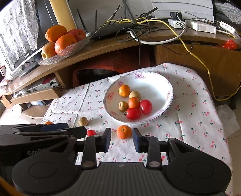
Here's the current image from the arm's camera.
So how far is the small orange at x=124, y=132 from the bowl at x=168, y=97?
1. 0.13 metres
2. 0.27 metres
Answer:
1. 0.13 metres
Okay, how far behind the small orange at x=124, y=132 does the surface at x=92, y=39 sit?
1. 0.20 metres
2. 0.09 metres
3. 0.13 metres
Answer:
1. 0.20 metres
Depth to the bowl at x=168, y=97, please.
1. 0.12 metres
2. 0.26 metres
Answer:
2. 0.26 metres
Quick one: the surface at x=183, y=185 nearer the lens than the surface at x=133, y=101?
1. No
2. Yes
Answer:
2. Yes
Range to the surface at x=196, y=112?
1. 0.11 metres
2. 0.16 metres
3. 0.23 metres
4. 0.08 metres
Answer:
3. 0.23 metres
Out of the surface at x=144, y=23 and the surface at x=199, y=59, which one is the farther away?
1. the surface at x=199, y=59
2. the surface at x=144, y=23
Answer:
2. the surface at x=144, y=23
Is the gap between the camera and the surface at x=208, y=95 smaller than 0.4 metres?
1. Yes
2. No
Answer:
1. Yes
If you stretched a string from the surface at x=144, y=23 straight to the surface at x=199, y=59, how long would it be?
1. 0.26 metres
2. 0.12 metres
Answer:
1. 0.26 metres
